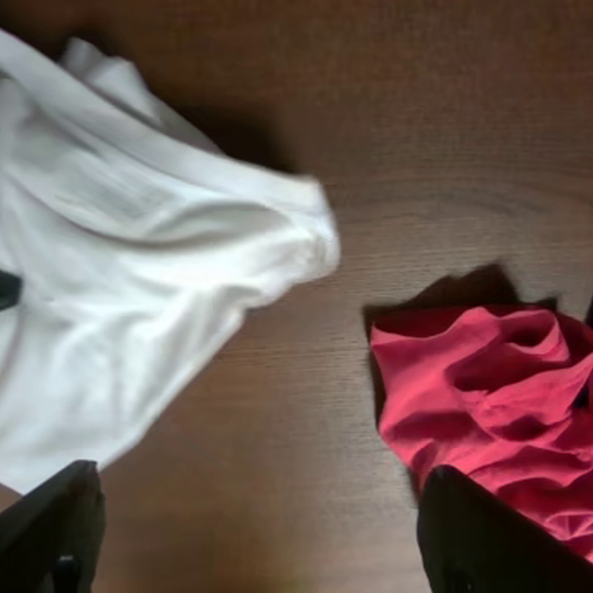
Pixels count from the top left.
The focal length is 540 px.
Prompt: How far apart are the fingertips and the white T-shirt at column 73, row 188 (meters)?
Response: 0.176 m

